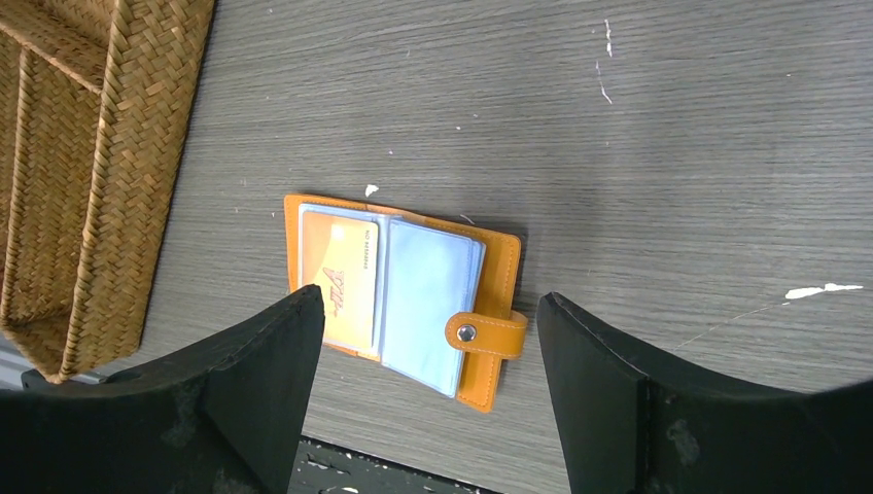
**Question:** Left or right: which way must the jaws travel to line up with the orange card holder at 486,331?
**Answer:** right

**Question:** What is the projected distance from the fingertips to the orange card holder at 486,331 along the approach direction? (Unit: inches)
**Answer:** 1.1in

